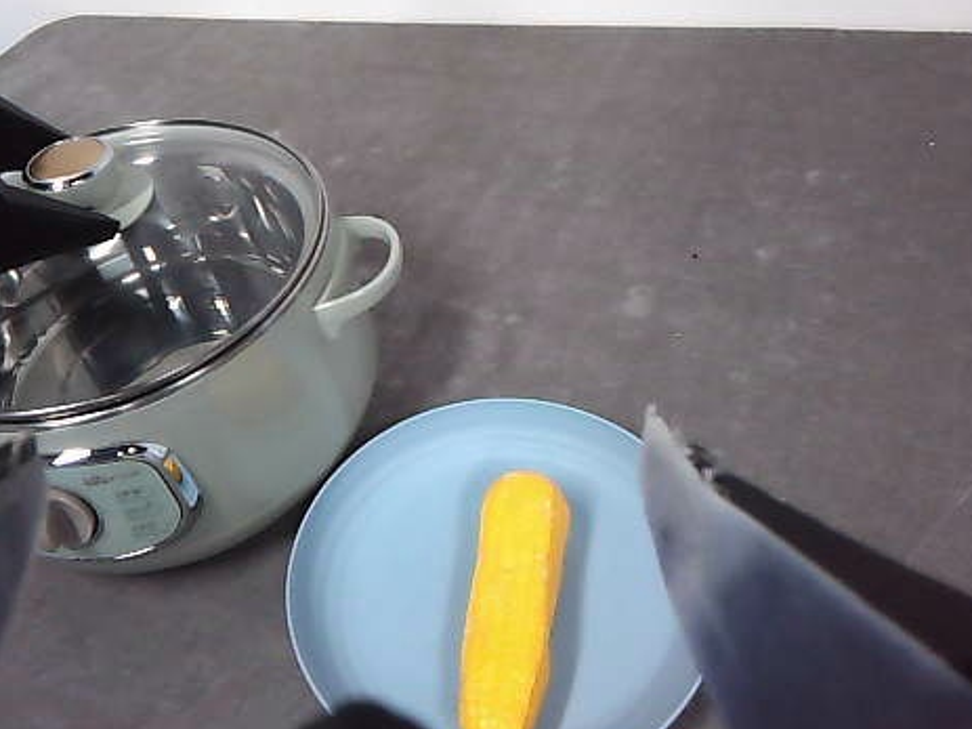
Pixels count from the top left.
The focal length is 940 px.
To stack the knob on top of the yellow corn, which way across the picture must the knob be moved, right or left? right
Does nudging the knob on its left side, as the camera sees it, move it farther or closer, relative to the yellow corn? closer
